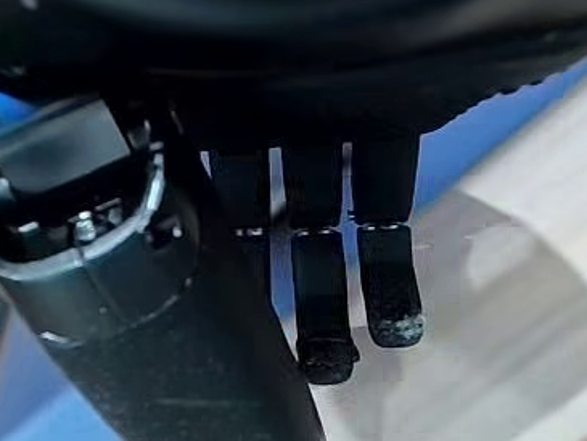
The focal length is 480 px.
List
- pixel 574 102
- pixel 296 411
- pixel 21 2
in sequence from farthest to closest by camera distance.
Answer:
pixel 574 102
pixel 296 411
pixel 21 2

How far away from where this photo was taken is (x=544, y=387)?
0.408 feet

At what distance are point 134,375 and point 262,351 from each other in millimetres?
18

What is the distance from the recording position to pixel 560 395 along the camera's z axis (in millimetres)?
121

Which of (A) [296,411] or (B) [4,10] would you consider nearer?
(B) [4,10]

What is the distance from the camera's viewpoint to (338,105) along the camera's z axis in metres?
0.069

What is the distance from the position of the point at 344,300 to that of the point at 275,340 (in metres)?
0.068

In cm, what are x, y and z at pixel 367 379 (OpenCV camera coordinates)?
(2.3, 5.1, 15.5)

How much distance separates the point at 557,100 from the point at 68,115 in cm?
19.3

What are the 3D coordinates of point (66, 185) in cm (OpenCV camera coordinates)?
(-2.7, -0.4, 5.7)

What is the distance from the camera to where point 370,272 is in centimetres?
13.5

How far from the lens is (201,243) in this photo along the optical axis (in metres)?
0.060

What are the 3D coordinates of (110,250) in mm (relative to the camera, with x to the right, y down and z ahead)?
(-20, 3, 53)

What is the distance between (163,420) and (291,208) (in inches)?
3.29

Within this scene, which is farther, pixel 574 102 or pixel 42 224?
pixel 574 102

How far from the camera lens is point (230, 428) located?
68 mm

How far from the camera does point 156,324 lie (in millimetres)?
58

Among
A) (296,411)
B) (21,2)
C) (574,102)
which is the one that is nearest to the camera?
(21,2)

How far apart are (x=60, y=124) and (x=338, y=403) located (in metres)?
0.128

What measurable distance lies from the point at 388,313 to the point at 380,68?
8.1 cm

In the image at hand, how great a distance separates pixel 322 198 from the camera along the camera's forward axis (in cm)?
13.6

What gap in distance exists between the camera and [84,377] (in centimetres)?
6.0
